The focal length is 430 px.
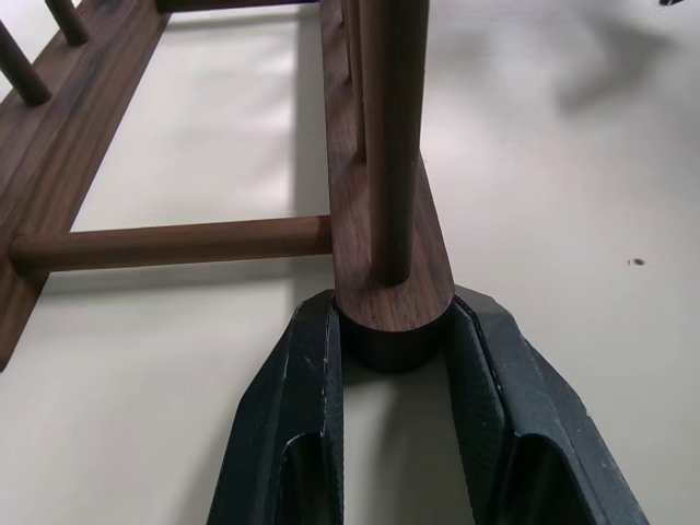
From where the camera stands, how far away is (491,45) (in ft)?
0.599

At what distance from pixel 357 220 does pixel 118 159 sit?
0.113 m

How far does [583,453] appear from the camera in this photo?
0.058 metres

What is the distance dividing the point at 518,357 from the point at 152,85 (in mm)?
194

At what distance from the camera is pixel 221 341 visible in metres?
0.107

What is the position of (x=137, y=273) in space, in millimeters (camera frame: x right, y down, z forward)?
(-61, 2, 122)

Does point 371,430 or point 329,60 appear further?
point 329,60

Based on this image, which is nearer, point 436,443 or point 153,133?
point 436,443

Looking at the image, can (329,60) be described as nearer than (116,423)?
No

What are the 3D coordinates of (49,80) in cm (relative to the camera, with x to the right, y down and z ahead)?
(-10.8, -6.6, 15.1)

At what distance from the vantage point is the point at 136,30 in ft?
0.631

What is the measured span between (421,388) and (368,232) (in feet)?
0.119

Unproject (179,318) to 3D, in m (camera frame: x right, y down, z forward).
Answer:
(-0.044, 0.014, 0.112)

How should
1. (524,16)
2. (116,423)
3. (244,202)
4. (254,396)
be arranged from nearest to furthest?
(254,396), (116,423), (244,202), (524,16)

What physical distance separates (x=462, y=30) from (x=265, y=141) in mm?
108

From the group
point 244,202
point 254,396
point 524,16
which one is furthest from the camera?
point 524,16

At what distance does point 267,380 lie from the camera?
0.225ft

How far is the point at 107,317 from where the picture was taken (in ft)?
0.376

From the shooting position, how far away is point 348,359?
9.9 centimetres

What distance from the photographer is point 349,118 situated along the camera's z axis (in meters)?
0.124

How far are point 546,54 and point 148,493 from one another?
203mm

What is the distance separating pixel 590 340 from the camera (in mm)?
99

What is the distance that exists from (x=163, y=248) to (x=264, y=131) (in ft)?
0.242
